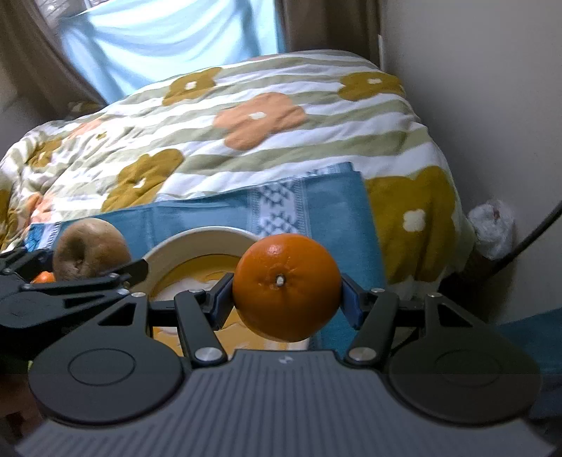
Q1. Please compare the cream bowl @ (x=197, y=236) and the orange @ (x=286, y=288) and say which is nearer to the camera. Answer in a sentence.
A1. The nearer to the camera, of the cream bowl @ (x=197, y=236) and the orange @ (x=286, y=288), is the orange.

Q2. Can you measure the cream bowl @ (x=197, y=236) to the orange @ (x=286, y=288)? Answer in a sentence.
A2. Going straight from the cream bowl @ (x=197, y=236) to the orange @ (x=286, y=288) covers 18.8cm.

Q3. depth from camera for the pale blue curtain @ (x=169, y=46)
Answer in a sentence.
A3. In this image, the depth of the pale blue curtain @ (x=169, y=46) is roughly 116.9cm.

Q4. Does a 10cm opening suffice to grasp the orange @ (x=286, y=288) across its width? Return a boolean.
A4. true

